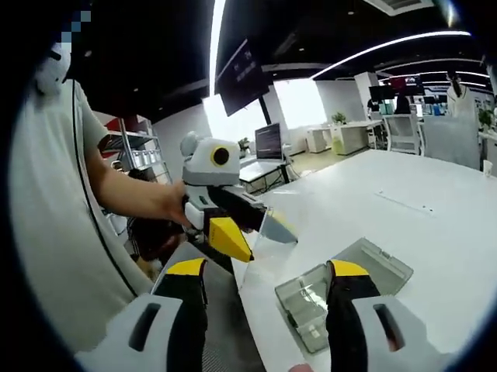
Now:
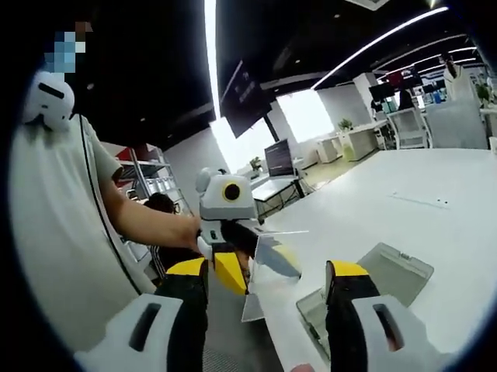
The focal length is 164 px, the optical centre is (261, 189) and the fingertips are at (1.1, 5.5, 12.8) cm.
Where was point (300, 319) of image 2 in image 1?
[278, 306]
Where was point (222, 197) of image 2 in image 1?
[210, 161]
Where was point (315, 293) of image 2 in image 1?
[293, 280]
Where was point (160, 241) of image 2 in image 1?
[140, 212]
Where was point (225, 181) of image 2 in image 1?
[215, 145]
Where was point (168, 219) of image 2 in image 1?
[150, 188]
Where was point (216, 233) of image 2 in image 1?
[205, 199]
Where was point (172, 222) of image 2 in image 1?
[153, 190]
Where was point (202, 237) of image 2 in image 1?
[191, 203]
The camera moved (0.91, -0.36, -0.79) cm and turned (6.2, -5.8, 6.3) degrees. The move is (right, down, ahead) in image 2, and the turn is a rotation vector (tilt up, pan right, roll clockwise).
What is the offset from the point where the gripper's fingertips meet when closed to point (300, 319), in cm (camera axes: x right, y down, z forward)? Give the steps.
Same point in image 1: (278, 306)
Lens distortion: too large to triangulate
Depth ~ 25.1 cm
Right of the camera ~ 8.0 cm
Down from the camera ~ 27.0 cm
From the fingertips = (right, down, depth) - fingertips = (8.0, 27.0, 25.1) - (1.1, 5.5, 12.8) = (6.9, 21.5, 12.3) cm
Would closing now pinch that exact spot? no
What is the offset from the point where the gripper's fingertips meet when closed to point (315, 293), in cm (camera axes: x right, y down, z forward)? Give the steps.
Same point in image 1: (293, 280)
Lens distortion: too large to triangulate
Depth ~ 26.5 cm
Right of the camera ~ 10.7 cm
Down from the camera ~ 20.8 cm
From the fingertips = (right, down, depth) - fingertips = (10.7, 20.8, 26.5) - (1.1, 5.5, 12.8) = (9.6, 15.3, 13.7) cm
Would closing now pinch that exact spot? no
